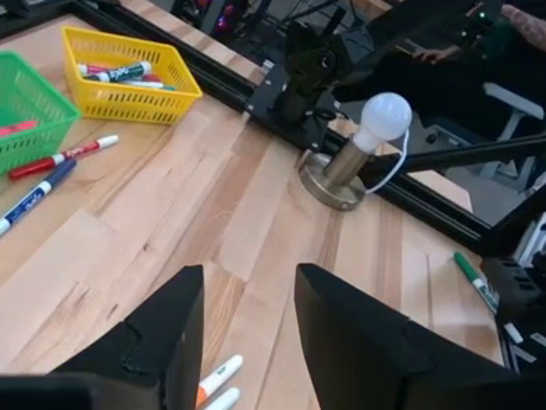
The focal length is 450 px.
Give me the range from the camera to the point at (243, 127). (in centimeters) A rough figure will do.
65 centimeters

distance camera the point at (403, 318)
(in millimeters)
80 millimeters

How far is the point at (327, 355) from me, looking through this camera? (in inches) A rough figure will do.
3 inches

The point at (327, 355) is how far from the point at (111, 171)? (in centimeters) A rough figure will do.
42 centimeters

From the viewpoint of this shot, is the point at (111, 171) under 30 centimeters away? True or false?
false

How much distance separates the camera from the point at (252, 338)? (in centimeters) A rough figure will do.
40 centimeters

